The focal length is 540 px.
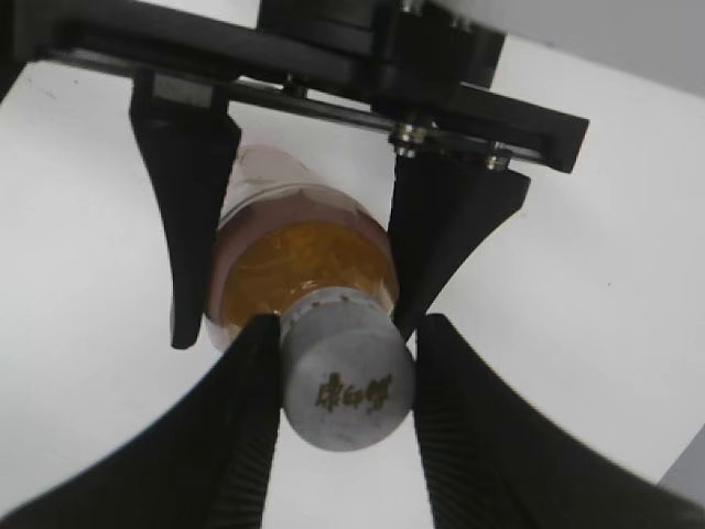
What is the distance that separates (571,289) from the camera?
37.3 cm

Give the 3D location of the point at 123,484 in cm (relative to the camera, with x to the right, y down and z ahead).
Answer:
(-2.7, 2.8, 6.3)

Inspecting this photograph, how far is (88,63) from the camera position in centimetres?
12.2

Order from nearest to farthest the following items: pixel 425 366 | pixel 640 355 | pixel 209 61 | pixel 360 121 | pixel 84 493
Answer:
pixel 84 493
pixel 425 366
pixel 209 61
pixel 360 121
pixel 640 355

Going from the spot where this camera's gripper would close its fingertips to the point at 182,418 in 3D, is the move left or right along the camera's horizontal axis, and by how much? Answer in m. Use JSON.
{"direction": "left", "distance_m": 0.024}

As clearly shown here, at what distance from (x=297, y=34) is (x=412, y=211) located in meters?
0.08

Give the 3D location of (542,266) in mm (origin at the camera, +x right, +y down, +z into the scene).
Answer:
(126, 15, 364)

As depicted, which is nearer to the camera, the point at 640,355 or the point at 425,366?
the point at 425,366

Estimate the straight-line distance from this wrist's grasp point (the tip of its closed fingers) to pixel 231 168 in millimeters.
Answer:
52

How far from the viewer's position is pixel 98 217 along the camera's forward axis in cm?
29.0

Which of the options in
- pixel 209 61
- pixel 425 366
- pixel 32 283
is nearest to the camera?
pixel 425 366

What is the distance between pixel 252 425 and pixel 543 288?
31.5 cm

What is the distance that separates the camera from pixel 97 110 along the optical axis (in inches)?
11.01

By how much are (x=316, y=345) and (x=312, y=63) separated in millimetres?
61

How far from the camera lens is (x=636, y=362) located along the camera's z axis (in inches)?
15.74

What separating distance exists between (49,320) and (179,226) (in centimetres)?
21.0

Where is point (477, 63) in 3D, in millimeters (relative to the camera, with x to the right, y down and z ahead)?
(29, -43, 131)

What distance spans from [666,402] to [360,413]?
0.40 metres

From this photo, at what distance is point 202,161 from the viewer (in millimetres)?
124

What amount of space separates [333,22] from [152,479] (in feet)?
0.30

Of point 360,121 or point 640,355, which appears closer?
point 360,121

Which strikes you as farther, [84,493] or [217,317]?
[217,317]

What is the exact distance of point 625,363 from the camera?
39.8 cm

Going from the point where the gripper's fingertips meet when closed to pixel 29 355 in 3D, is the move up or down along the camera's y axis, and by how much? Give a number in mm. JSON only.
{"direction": "down", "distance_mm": 35}

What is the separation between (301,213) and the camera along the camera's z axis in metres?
0.15

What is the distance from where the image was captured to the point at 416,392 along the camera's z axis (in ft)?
0.37

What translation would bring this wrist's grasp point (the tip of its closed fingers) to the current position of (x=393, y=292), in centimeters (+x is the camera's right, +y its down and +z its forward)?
(1.2, -1.1, 3.7)
